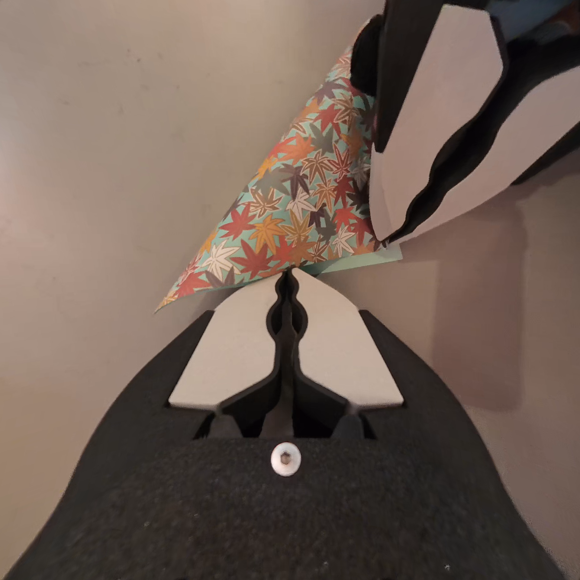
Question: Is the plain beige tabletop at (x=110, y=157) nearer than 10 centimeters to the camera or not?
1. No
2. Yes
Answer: 1.

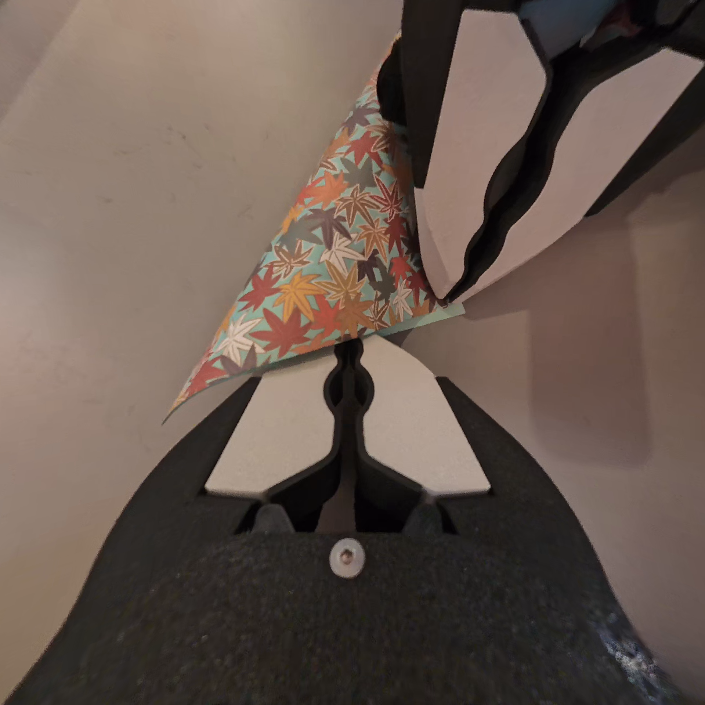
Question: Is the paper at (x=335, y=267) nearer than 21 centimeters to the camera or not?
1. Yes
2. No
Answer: 1.

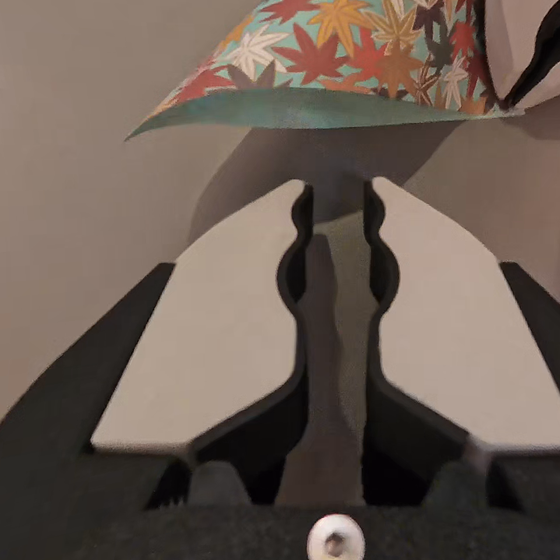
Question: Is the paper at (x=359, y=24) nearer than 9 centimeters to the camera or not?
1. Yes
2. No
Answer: 2.

